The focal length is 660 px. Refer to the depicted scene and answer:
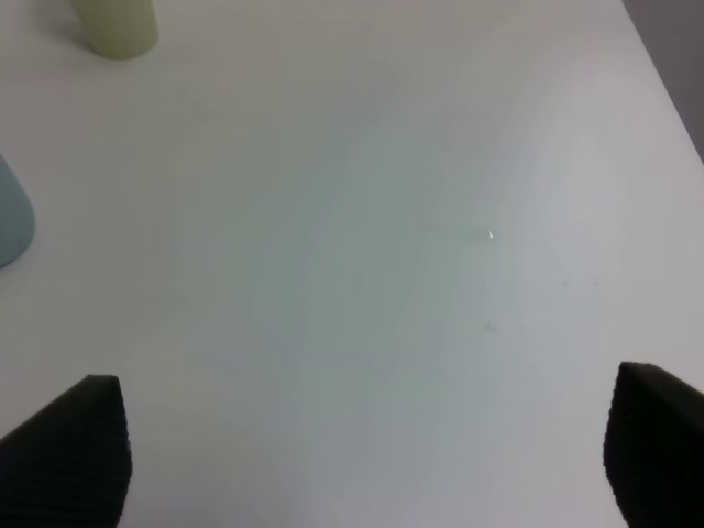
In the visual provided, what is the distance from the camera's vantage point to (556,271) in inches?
16.16

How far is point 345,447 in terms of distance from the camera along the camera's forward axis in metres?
0.35

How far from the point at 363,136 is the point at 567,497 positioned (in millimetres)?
279

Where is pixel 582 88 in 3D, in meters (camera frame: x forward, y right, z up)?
(0.514, 0.179, 0.138)

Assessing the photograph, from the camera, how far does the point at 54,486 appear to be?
0.09m

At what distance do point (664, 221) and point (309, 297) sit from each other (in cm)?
23.5

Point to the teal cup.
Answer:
(10, 227)

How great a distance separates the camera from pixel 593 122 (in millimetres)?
490

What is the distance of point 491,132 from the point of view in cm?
48.7

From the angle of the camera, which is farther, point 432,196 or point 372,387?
point 432,196

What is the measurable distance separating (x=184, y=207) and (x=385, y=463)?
220 mm

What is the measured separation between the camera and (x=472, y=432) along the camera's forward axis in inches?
13.76

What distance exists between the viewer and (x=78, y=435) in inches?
3.88

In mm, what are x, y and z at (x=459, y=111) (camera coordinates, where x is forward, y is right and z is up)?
(501, 82, 118)

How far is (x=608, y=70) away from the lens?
0.53m

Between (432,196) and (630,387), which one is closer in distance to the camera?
(630,387)

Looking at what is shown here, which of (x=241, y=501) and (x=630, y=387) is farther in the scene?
(x=241, y=501)

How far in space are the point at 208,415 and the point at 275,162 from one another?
0.19 metres
